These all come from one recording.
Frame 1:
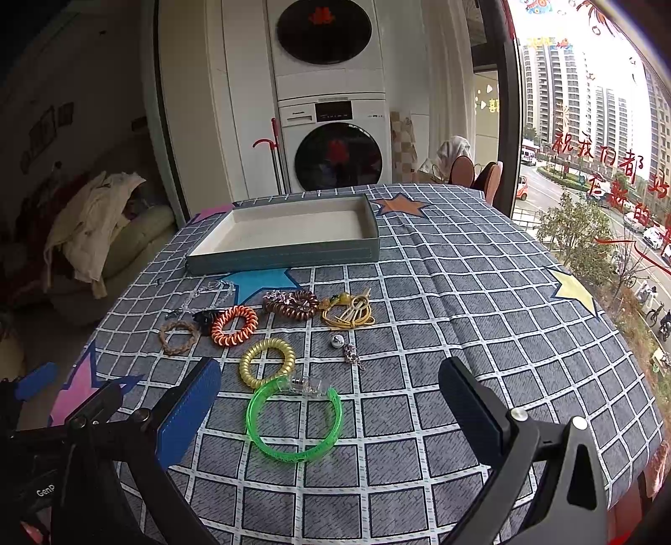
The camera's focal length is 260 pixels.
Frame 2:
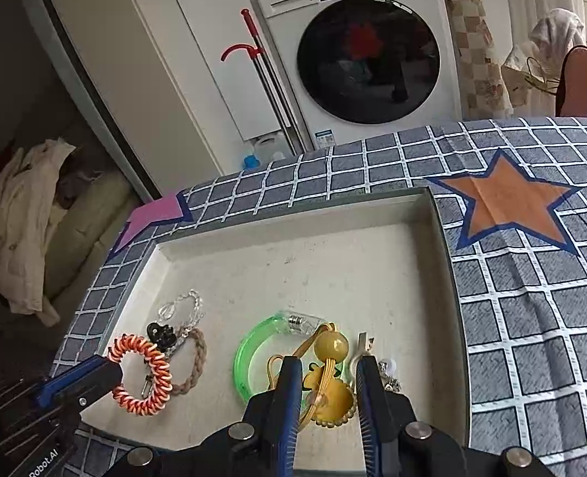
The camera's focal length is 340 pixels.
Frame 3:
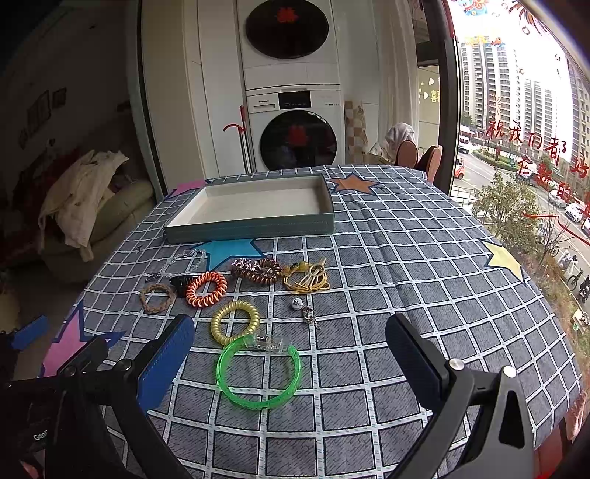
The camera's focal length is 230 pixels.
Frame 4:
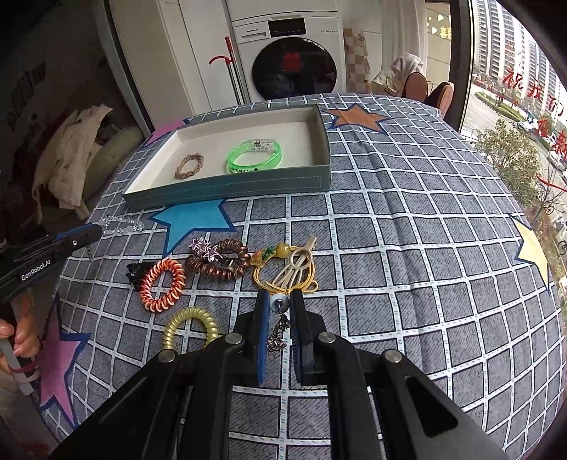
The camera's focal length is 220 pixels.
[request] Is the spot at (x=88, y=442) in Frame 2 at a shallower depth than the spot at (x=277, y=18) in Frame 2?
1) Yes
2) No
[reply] 1
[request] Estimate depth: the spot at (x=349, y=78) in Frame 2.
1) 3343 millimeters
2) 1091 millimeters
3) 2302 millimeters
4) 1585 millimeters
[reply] 2
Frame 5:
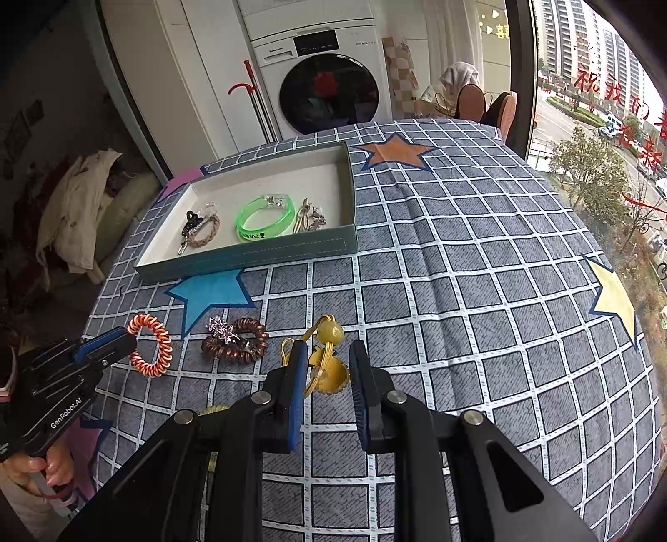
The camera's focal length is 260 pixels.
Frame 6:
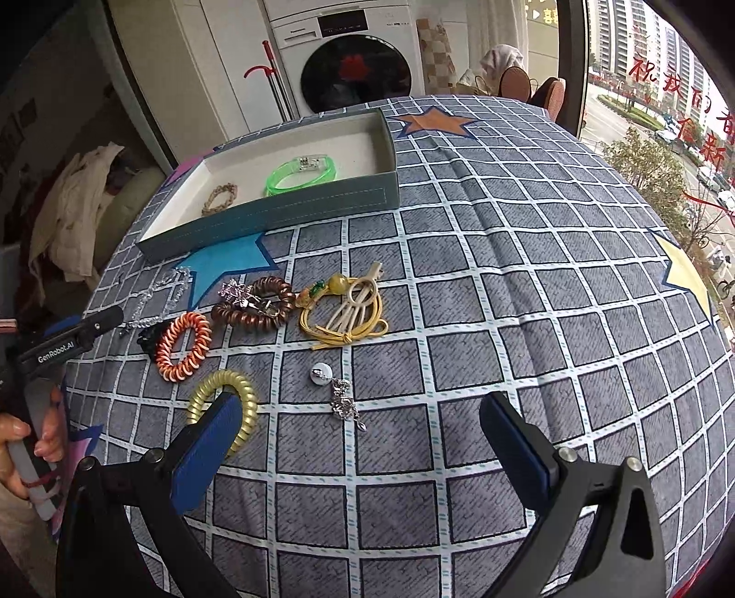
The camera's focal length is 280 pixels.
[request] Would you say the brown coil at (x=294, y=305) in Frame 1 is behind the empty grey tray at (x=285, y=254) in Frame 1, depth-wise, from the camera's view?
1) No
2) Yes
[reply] 1
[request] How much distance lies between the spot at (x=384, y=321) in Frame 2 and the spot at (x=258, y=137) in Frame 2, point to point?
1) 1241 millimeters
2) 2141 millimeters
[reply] 1
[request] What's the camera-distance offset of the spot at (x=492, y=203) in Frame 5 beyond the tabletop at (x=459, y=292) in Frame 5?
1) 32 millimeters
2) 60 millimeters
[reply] 2
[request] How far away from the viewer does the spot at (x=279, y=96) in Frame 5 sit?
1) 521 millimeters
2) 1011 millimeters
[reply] 2
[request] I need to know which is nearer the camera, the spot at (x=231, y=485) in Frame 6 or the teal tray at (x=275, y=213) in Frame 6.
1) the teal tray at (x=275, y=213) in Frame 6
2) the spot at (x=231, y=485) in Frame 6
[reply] 2
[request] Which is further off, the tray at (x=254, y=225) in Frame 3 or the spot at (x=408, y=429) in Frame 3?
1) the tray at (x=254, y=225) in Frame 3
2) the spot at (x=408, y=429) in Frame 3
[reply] 1
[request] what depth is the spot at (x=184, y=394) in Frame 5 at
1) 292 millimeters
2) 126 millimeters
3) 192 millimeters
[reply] 3
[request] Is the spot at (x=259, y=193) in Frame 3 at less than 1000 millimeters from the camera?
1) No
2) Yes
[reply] 2
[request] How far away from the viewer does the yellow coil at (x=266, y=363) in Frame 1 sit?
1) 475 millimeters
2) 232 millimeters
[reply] 2
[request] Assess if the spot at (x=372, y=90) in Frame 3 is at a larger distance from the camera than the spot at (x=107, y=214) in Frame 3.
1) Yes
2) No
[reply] 1
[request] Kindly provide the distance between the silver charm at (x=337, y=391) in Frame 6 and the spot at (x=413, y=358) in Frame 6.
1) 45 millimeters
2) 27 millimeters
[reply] 1
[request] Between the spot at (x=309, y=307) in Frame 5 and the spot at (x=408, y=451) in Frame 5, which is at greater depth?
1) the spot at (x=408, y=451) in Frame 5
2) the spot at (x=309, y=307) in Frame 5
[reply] 2
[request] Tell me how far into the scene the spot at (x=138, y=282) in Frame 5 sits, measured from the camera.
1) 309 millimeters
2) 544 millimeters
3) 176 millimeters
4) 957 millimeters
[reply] 1
